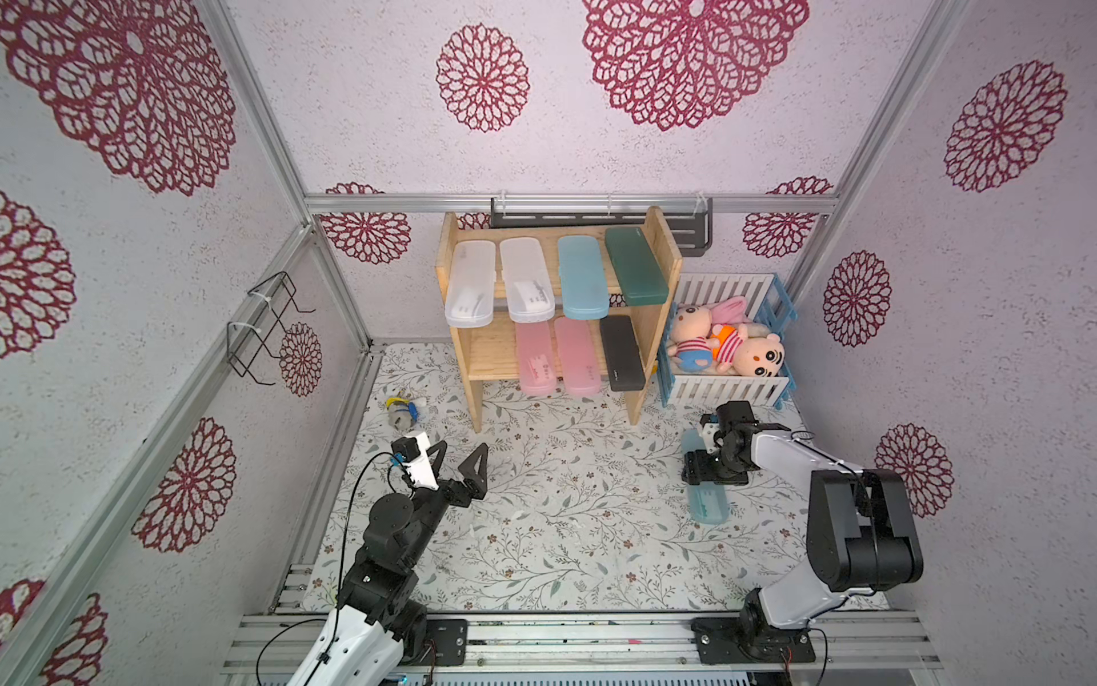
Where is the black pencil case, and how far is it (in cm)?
(624, 359), 89.6 cm
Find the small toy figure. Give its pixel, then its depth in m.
(402, 414), 1.018 m
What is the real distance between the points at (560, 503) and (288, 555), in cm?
58.8
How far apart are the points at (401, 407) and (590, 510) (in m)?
0.507
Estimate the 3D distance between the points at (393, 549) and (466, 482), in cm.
14.1
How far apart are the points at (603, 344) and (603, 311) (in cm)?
27.2
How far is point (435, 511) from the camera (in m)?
0.648
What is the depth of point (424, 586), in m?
0.822
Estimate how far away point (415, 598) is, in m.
0.804
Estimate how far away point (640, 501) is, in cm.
92.8
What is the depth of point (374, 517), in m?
0.555
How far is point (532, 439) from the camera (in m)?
1.034
